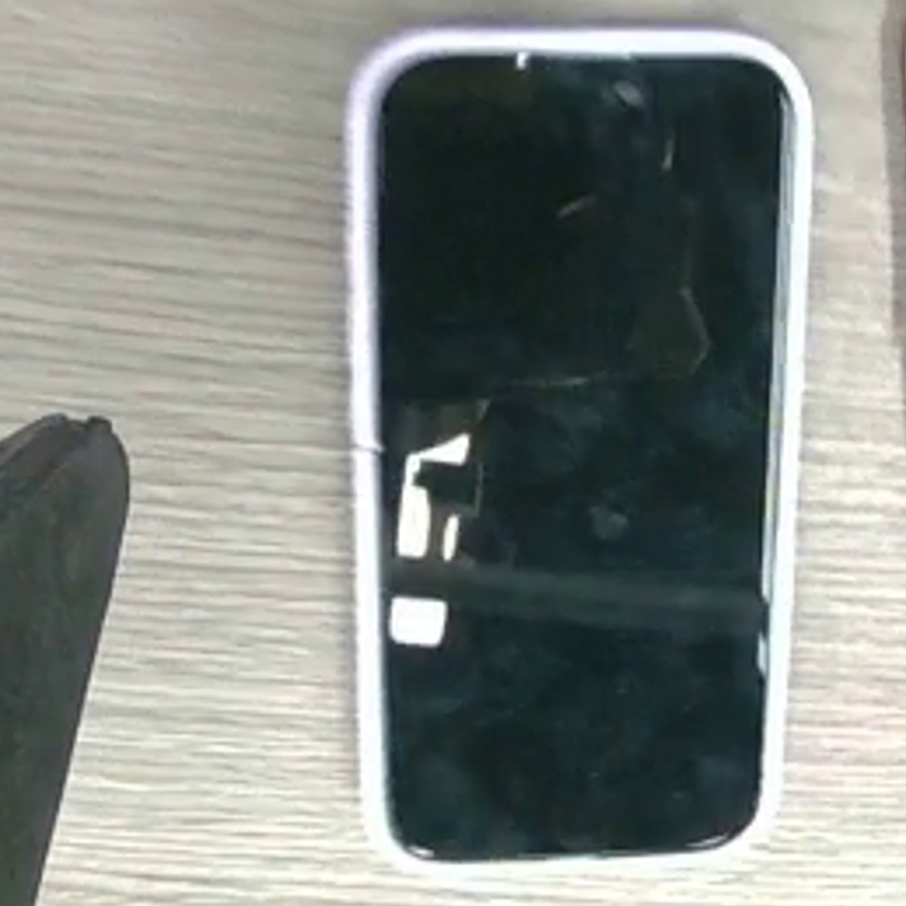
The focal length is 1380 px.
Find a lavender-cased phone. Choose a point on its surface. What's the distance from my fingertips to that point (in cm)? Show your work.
Where the fingertips would meet: pixel (518, 470), depth: about 14.9 cm
Lavender-cased phone: pixel (582, 446), depth: about 23.5 cm
Forward = object depth - fingertip depth = 23.5 - 14.9 = 8.6 cm
Right of the fingertips: about 0.9 cm
Down from the fingertips: about 0.6 cm
Total distance = sqrt(forward^2 + right^2 + down^2) = sqrt(8.6^2 + 0.9^2 + 0.6^2) = 8.7 cm
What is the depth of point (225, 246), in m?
0.230
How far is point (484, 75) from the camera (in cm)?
22.0
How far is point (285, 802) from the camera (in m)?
0.253
